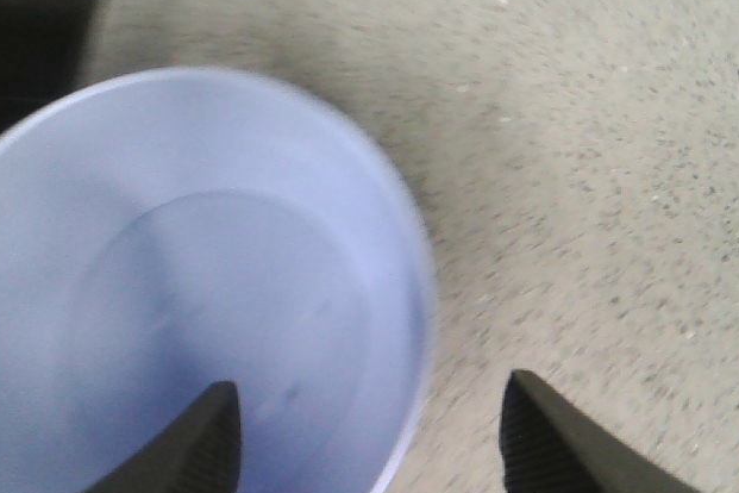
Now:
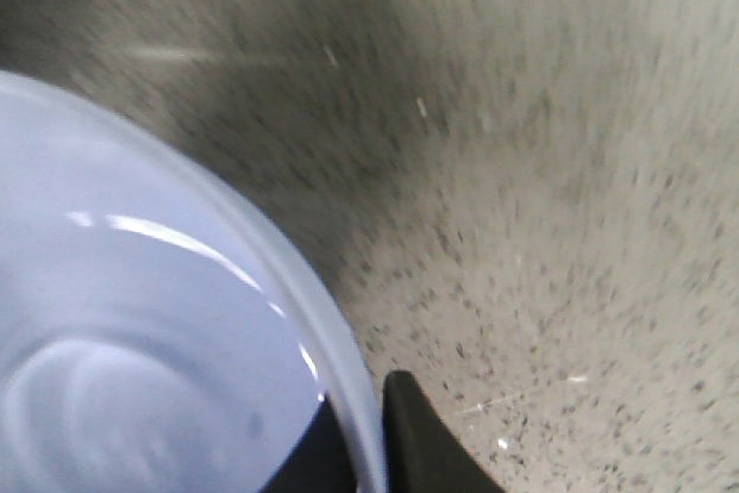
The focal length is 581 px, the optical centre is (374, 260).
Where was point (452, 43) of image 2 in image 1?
[427, 67]
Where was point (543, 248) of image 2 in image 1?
[496, 202]
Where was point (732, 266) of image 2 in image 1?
[629, 214]
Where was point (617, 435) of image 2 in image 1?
[559, 339]
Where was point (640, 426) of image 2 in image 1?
[576, 332]
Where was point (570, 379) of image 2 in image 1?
[521, 297]
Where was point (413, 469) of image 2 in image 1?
on the gripper
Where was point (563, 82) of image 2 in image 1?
[504, 93]
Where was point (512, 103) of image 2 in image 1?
[469, 105]
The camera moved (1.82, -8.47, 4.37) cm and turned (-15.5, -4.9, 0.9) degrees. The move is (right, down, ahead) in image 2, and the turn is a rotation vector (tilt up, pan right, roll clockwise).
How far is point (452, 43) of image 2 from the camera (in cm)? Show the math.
Match in image 1: (427, 67)
Lens distortion: small
Without the rotation = (427, 67) rotated by (15.5, 4.9, -0.9) degrees = (484, -136)
Shift in y = -136 − 43 = -179 px
Pixels from centre = -136 − 260 = -396 px
Depth = (focal length × move down − pixels from centre × move ahead) ÷ shift = (581 × (-8.47) − (-396) × 4.37) ÷ (-179) = (-4921.07 − (-1730.52)) ÷ (-179) = -3190.55 ÷ (-179) = 17.8 cm
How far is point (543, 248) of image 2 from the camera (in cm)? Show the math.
Match in image 1: (496, 202)
Lens distortion: small
Without the rotation = (496, 202) rotated by (15.5, 4.9, -0.9) degrees = (557, 29)
Shift in y = 29 − 248 = -219 px
Pixels from centre = 29 − 260 = -231 px
Depth = (focal length × move down − pixels from centre × move ahead) ÷ shift = (581 × (-8.47) − (-231) × 4.37) ÷ (-219) = (-4921.07 − (-1009.47)) ÷ (-219) = -3911.6 ÷ (-219) = 17.9 cm
